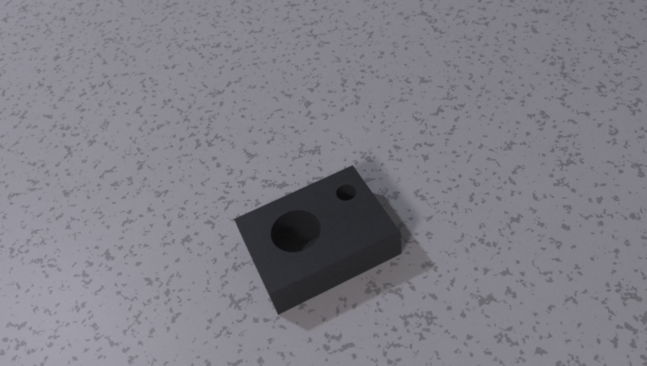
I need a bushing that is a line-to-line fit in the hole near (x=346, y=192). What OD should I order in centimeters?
1
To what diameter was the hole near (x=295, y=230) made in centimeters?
2
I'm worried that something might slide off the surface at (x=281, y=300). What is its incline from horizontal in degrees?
90
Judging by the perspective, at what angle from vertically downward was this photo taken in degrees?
40
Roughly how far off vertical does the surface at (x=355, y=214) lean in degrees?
90
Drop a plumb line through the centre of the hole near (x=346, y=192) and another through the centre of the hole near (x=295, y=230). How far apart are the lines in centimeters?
3
